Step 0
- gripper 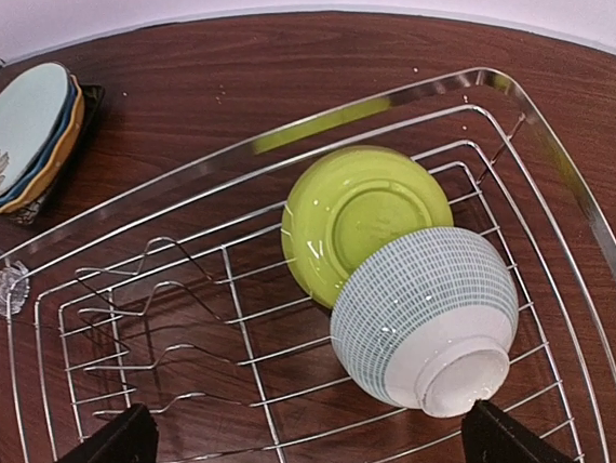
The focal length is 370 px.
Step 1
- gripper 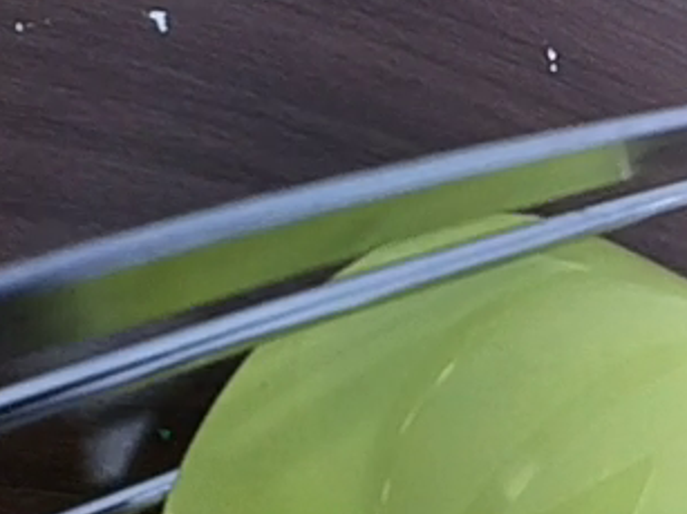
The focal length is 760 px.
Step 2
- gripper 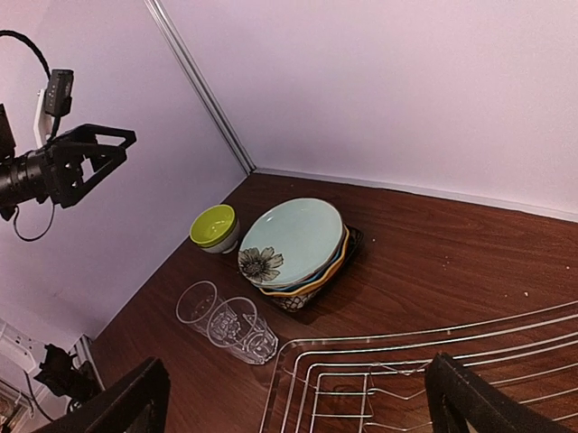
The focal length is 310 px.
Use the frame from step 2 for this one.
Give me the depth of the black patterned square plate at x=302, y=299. Roughly 47.2 centimetres from the viewpoint.
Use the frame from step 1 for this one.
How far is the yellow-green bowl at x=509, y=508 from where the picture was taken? Somewhere near 6.6 centimetres.
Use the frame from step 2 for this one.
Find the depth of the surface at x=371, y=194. About 63.2 centimetres from the camera.
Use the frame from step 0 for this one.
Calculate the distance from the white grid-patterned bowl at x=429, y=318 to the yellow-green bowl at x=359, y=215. That's roughly 6.6 centimetres.
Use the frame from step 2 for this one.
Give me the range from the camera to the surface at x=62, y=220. Depth: 59.8 centimetres.
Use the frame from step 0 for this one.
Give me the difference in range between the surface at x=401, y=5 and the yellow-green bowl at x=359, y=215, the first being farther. The surface at x=401, y=5 is 19.1 centimetres farther back.
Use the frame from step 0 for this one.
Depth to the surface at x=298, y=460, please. Roughly 22.6 centimetres from the viewpoint.
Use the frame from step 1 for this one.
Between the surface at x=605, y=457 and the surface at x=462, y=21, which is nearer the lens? The surface at x=605, y=457 is the nearer one.
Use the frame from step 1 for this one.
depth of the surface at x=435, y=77 The camera is 19.2 centimetres from the surface at x=435, y=77.
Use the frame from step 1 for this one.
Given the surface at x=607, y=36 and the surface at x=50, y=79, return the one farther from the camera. My answer is the surface at x=607, y=36.
